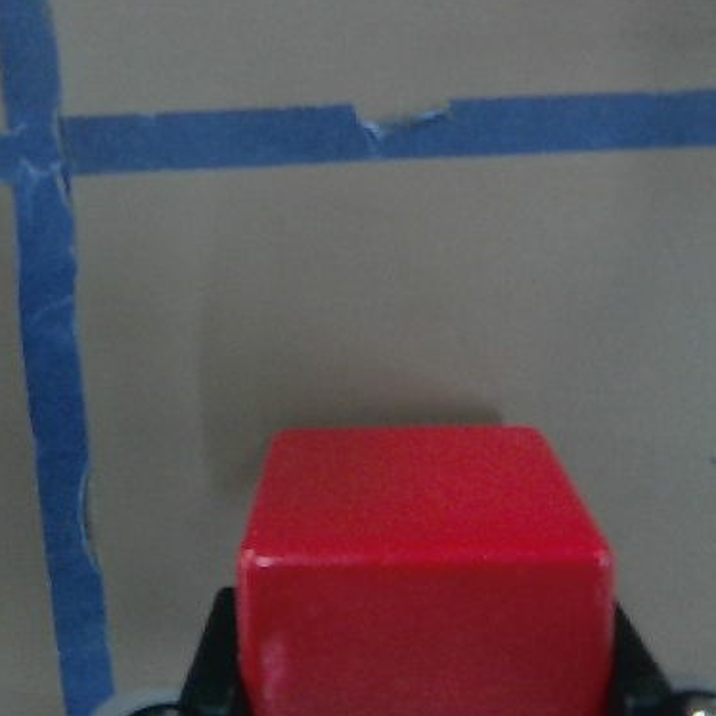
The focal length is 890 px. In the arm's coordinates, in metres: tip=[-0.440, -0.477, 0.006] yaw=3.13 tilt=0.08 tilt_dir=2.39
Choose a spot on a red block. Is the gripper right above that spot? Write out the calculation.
Red block: pixel (429, 569)
Spot straight below the gripper: (399, 600)
Gap right in the picture ≈ -0.002 m
Gap up in the picture ≈ 0.031 m
Picture right, in the arm's axes = (cos(yaw), sin(yaw)) = (cos(3.13), sin(3.13)) = (-1.000, 0.012)
Picture up, in the arm's axes = (-sin(yaw), cos(yaw)) = (-0.012, -1.000)
Move = gap right × picture right + gap up × picture up = -0.002 × (-1.000, 0.012) + 0.031 × (-0.012, -1.000) = (0.002, -0.031) m
Goal = tip + move = (-0.440, -0.477) + (0.002, -0.031) = (-0.438, -0.508) m
Length of the move = √(0.002² + (-0.031)²) = 0.031 m
Lined up (within 0.02 m)? 0.031 ≥ 0.02, so no
